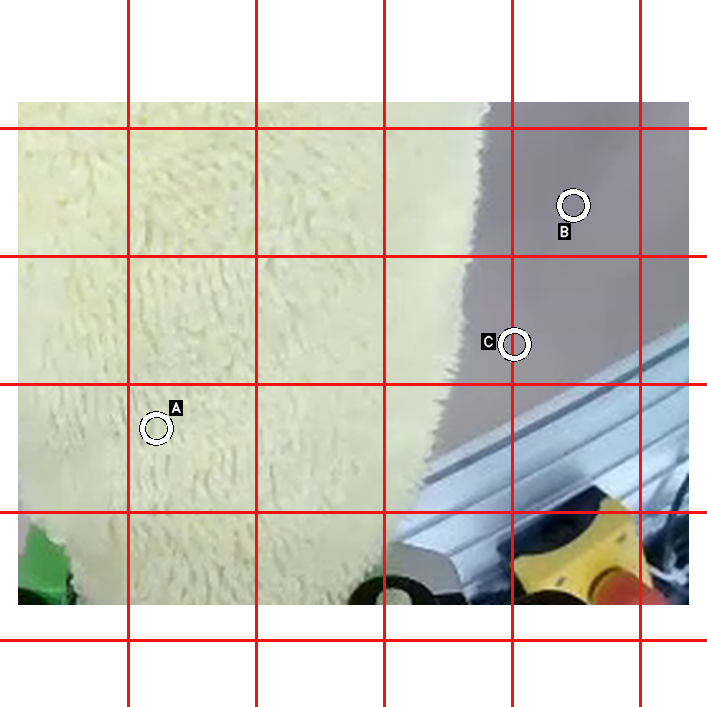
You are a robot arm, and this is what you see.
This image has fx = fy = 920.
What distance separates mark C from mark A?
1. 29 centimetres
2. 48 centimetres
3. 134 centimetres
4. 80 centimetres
1
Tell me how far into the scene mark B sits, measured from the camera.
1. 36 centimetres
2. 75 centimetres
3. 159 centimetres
1
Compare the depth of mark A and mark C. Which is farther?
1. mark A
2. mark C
2
